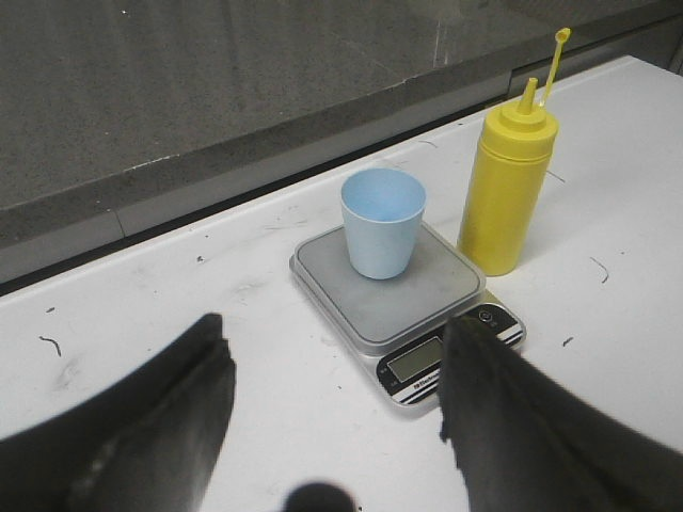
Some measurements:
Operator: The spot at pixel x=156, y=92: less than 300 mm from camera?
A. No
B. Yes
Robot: A. No
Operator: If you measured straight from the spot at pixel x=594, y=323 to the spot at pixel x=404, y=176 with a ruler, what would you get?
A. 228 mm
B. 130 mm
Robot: A. 228 mm
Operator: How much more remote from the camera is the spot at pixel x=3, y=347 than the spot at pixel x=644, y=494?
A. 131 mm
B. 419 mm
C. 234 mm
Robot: B. 419 mm
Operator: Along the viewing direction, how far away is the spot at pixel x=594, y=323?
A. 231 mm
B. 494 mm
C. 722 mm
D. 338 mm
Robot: B. 494 mm
